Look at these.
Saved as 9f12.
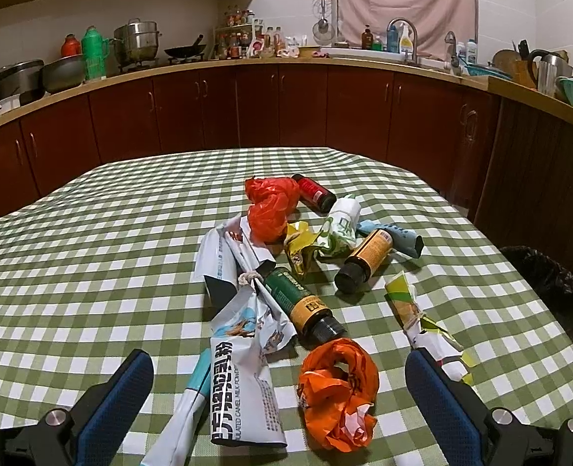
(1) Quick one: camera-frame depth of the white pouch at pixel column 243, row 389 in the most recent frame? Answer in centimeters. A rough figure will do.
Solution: 13cm.
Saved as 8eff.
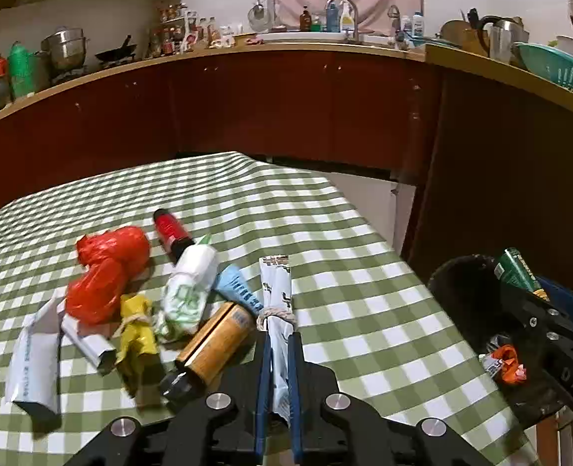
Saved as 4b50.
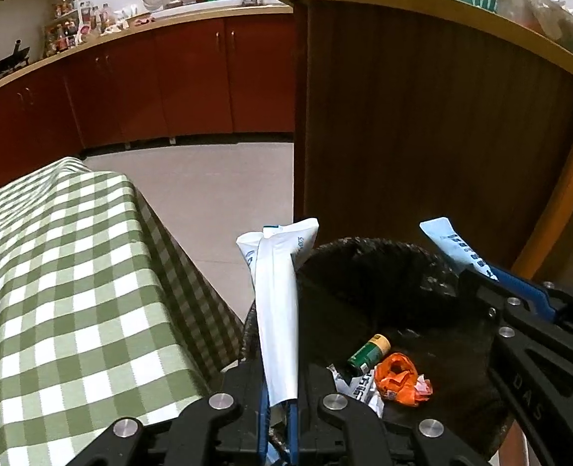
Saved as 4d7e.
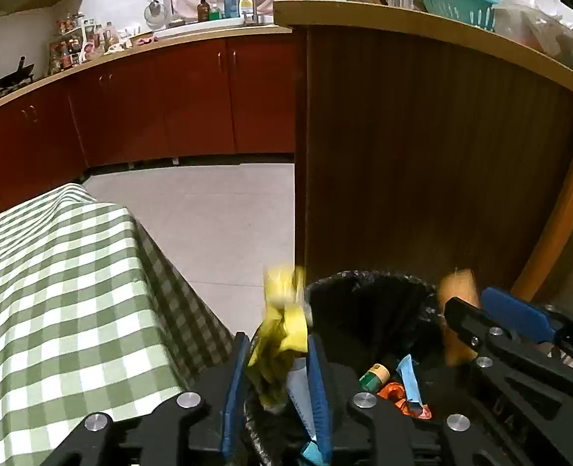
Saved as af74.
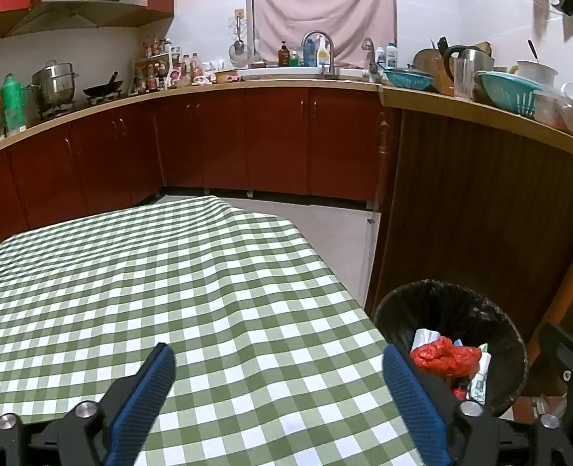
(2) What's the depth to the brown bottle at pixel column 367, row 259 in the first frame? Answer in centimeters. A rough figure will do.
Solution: 23cm.
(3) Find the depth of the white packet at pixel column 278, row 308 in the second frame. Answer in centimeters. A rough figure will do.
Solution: 13cm.
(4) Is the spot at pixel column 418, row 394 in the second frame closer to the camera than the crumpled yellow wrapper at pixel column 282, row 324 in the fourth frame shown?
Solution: No.
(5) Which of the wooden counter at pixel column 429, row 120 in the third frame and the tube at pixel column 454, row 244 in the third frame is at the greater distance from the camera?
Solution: The wooden counter.
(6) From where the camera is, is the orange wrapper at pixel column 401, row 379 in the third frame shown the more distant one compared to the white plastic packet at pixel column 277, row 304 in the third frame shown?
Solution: Yes.
